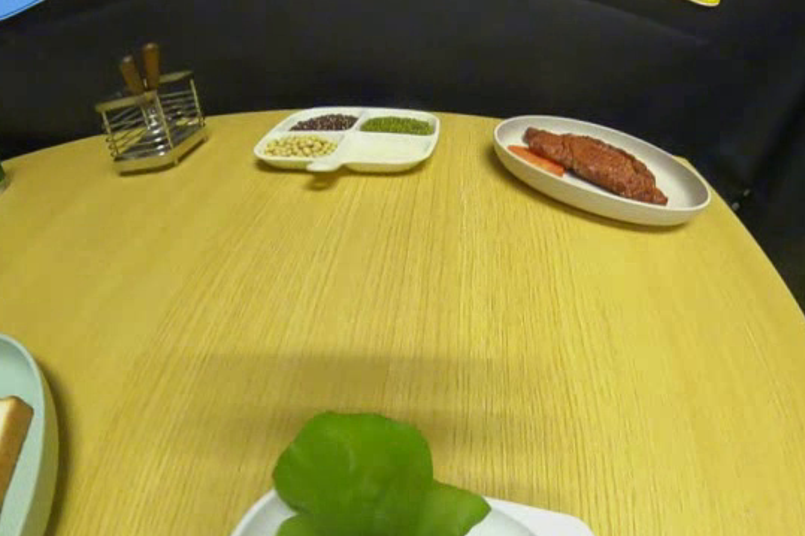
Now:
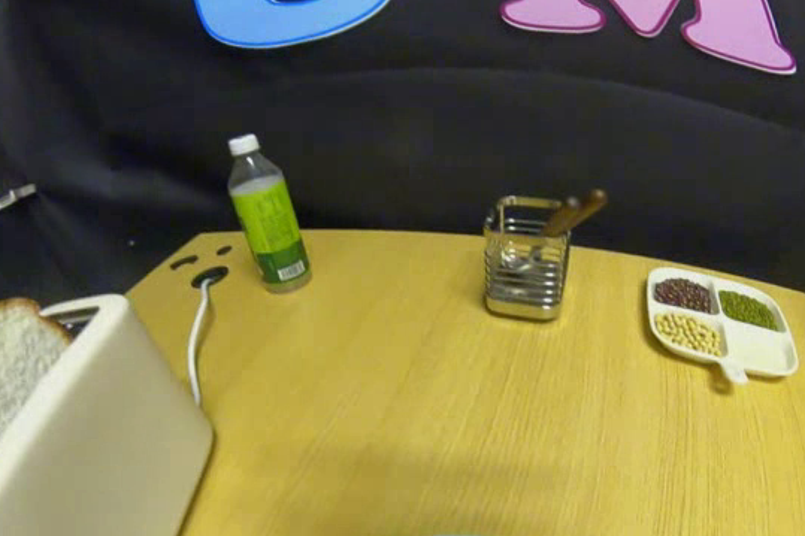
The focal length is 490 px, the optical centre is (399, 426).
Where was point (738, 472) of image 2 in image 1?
[293, 253]
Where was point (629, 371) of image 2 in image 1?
[220, 188]
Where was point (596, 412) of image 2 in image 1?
[157, 228]
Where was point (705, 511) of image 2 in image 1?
[229, 291]
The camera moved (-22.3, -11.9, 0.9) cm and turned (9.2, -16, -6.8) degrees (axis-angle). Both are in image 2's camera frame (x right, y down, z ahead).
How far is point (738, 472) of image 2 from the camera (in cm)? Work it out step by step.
Same point in image 1: (293, 253)
Lens distortion: too large to triangulate
Depth: about 30.1 cm
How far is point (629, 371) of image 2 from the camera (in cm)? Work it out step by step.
Same point in image 1: (220, 188)
Lens distortion: too large to triangulate
Depth: about 39.0 cm
